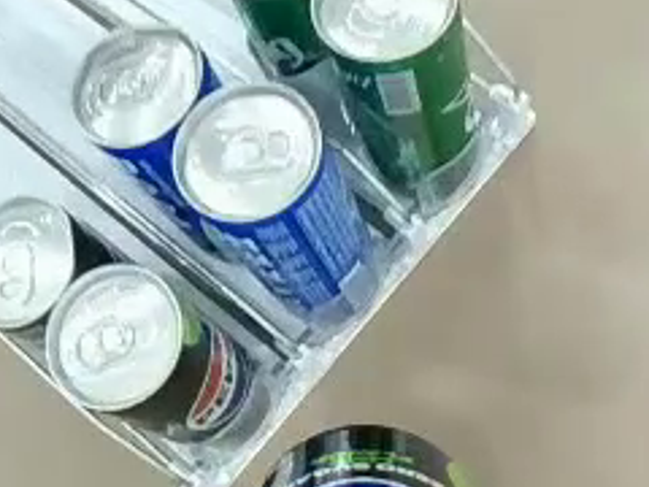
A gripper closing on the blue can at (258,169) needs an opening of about 4.9 cm.
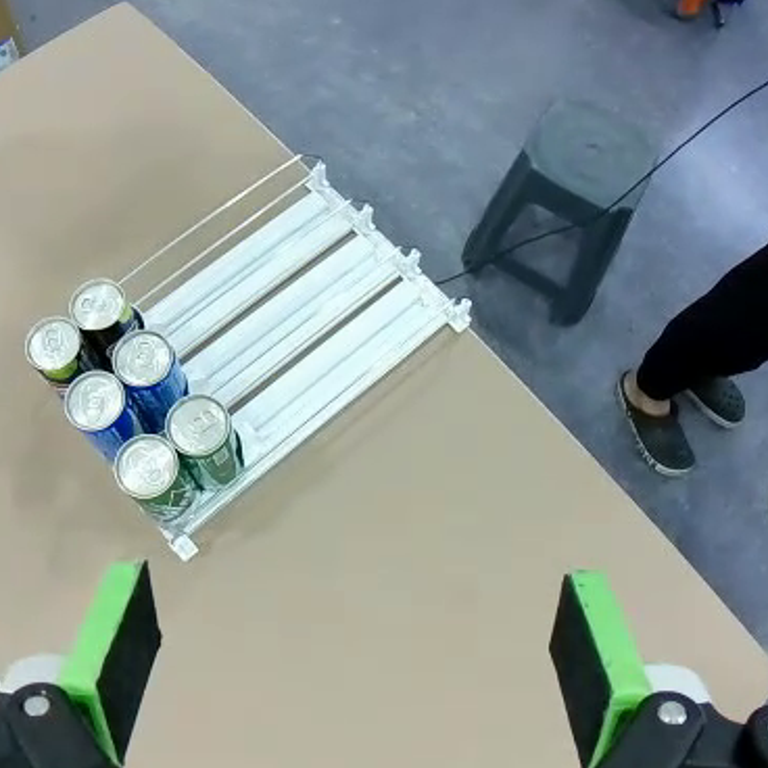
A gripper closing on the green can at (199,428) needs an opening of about 4.6 cm.
